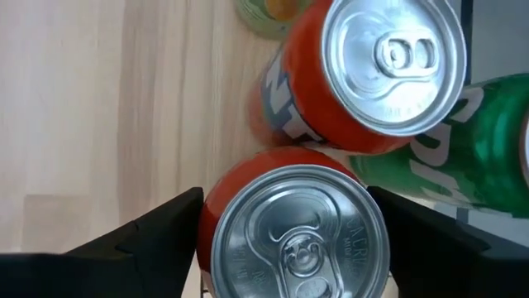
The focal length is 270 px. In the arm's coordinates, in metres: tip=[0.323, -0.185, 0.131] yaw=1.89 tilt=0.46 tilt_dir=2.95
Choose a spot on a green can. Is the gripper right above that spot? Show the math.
Green can: at (488, 141)
Where the gripper would land: (288, 196)
Error right in the picture ≈ 0.076 m
Error up in the picture ≈ 0.022 m
Picture right, in the arm's axes = (cos(yaw), sin(yaw)) = (cos(1.89), sin(1.89)) = (-0.314, 0.949)
Picture up, in the arm's axes = (-sin(yaw), cos(yaw)) = (-0.949, -0.314)
Move = error right * picture right + error up * picture up = 0.076 * (-0.314, 0.949) + 0.022 * (-0.949, -0.314) = (-0.045, 0.065) m
Goal = tip + move = (0.323, -0.185) + (-0.045, 0.065) = (0.278, -0.120) m
Distance to move = sqrt((-0.045)^2 + 0.065^2) = 0.079 m
Lined up (within 0.02 m)? 0.079 >= 0.02, so no
